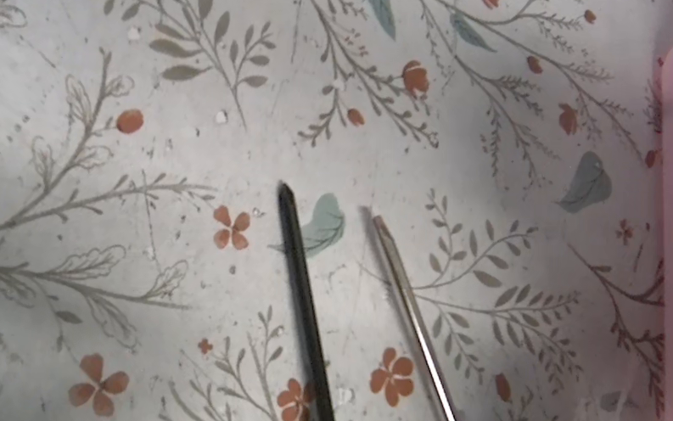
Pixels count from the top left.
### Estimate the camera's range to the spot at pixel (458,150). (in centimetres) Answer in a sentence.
From the viewpoint of this photo, the spot at pixel (458,150) is 22.0cm away.

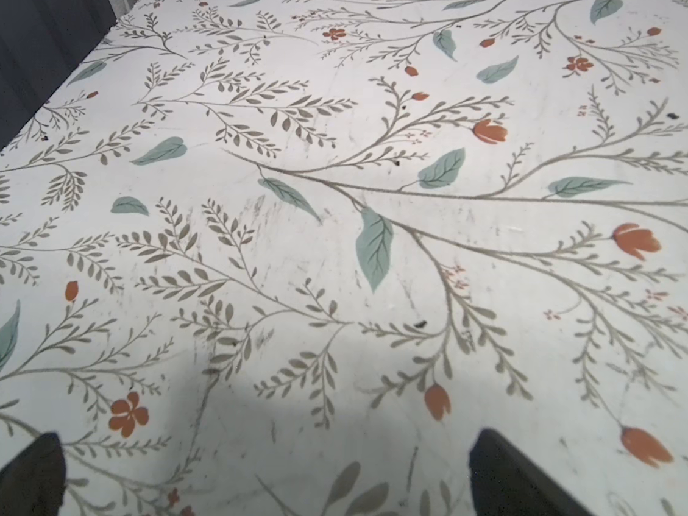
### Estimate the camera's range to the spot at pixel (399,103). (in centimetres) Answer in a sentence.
From the viewpoint of this photo, the spot at pixel (399,103) is 23.4cm away.

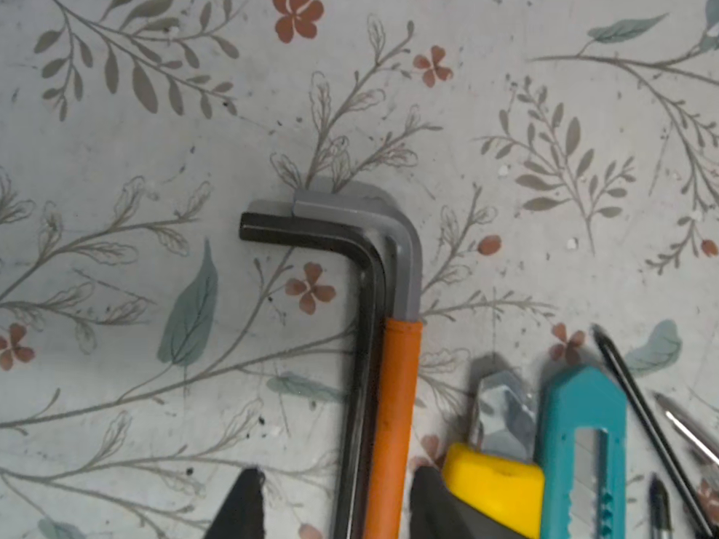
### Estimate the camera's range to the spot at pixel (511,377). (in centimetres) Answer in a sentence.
From the viewpoint of this photo, the spot at pixel (511,377) is 15.7cm away.

